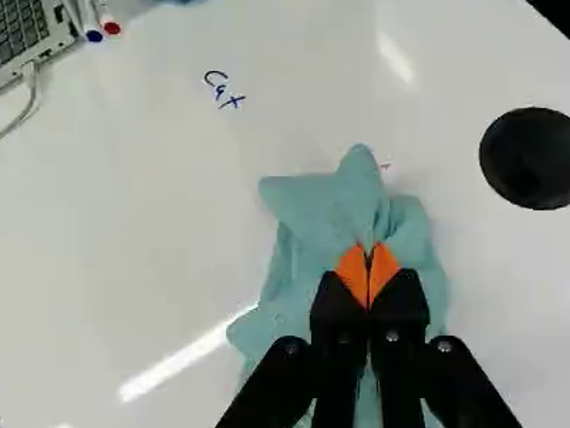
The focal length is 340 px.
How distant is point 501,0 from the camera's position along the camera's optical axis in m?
0.276

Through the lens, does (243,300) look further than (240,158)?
No

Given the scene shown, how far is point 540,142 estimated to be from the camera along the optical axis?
0.758 ft

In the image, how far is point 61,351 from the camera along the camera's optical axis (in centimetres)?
33.3

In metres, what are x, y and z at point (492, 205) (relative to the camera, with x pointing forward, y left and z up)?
(0.236, -0.160, 0.006)

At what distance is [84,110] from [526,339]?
466 millimetres

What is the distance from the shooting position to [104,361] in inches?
12.47

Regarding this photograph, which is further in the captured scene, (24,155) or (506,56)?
(24,155)

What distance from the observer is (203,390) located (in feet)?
0.918

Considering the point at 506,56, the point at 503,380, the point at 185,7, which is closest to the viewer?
the point at 503,380

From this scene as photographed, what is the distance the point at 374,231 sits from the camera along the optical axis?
195 mm

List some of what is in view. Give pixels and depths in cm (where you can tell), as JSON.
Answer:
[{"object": "towel", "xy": [339, 202], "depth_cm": 21.4}, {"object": "handwriting", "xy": [222, 94], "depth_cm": 35.5}, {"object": "round cable port", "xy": [538, 158]}, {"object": "black-edged tabletop", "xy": [110, 202], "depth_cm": 36.3}]

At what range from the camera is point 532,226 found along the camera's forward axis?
22.0 cm

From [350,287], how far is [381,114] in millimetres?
199

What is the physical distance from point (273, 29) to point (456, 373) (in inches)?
14.12

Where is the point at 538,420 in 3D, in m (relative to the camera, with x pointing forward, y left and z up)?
(0.189, -0.160, -0.133)

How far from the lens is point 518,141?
0.782 feet

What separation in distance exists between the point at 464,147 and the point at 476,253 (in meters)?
0.090
